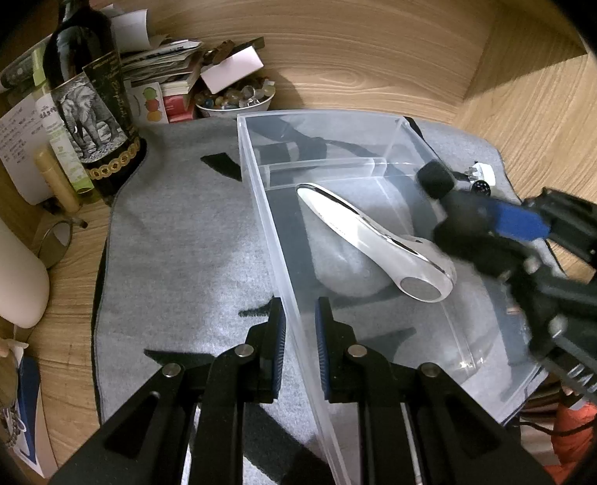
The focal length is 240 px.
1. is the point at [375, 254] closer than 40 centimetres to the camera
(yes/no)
yes
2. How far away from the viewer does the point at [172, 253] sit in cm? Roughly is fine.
18 centimetres
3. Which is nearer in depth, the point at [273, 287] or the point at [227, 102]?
the point at [273, 287]
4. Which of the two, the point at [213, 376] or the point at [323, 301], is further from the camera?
the point at [323, 301]
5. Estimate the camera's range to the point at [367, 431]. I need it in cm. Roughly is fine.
5 centimetres
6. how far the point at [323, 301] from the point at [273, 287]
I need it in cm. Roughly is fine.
7 centimetres
